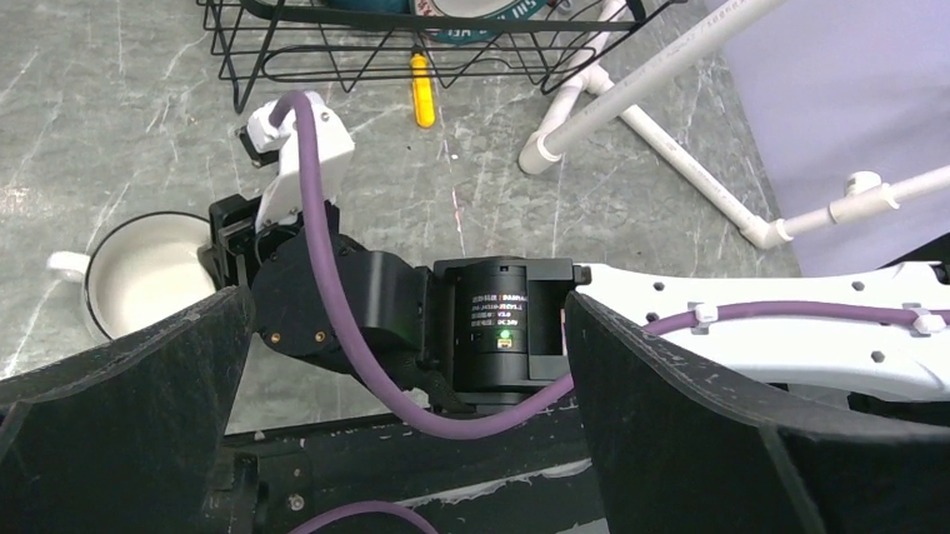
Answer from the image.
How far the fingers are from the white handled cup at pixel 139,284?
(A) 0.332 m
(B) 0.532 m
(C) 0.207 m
A
